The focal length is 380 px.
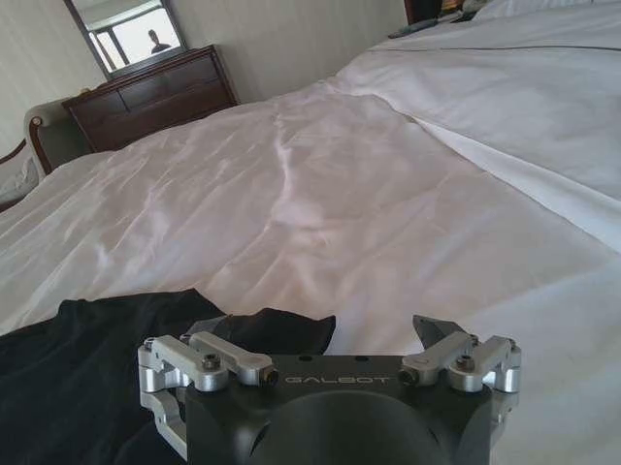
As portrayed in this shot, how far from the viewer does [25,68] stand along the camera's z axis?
2.915 m

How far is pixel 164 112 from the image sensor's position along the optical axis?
2.763 meters

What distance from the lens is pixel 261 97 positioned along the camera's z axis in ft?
10.631

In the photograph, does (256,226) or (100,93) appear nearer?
(256,226)

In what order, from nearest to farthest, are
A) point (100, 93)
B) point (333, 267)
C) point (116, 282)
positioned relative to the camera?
1. point (333, 267)
2. point (116, 282)
3. point (100, 93)

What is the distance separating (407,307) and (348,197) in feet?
0.683

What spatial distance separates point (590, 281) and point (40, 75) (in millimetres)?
3760

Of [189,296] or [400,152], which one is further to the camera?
[400,152]

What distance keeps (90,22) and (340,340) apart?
3.450 meters

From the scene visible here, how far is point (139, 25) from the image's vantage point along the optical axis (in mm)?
2869

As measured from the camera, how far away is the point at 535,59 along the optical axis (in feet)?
1.596

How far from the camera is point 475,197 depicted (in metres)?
0.360

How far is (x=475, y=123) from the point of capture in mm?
457

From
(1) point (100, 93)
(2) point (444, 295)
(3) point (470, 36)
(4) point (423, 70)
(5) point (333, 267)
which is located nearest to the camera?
(2) point (444, 295)

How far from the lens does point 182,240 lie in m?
0.508

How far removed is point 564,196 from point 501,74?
28.9 centimetres

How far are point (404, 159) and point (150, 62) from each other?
10.222 feet

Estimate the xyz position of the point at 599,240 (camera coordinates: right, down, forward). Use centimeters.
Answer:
(20.6, 0.4, 26.4)

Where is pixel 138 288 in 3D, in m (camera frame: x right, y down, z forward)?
(-0.201, 0.063, 0.453)

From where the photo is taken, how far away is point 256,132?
3.179ft

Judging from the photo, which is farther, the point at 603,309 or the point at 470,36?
the point at 470,36

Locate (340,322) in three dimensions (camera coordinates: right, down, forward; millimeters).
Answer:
(26, 66, 290)

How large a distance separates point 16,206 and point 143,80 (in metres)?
1.925
